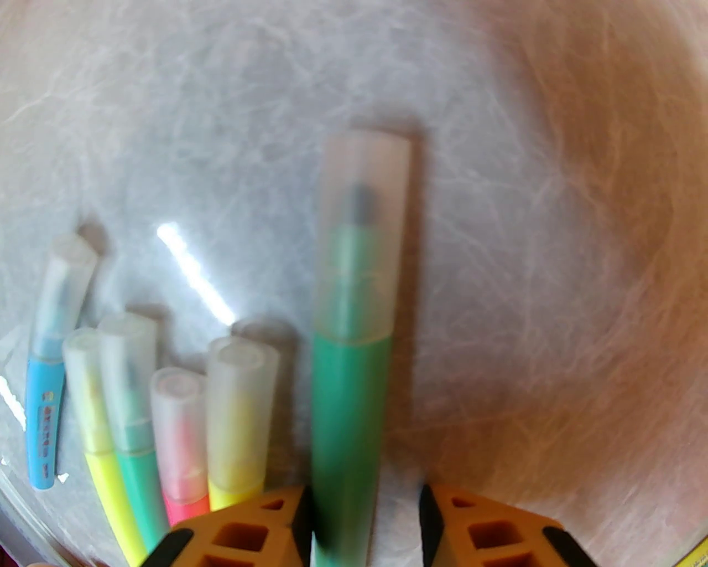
Panning a tight window horizontally from the green marker near x=365, y=178 toward the blue marker near x=72, y=258: is that a pan to the left or right?
Options: left | right
left
To put a marker next to the blue marker near x=72, y=258 on the side nearest the green marker near x=365, y=178, should it go on the right or left of the blue marker near x=72, y=258 in the photo?
Options: right | left
right
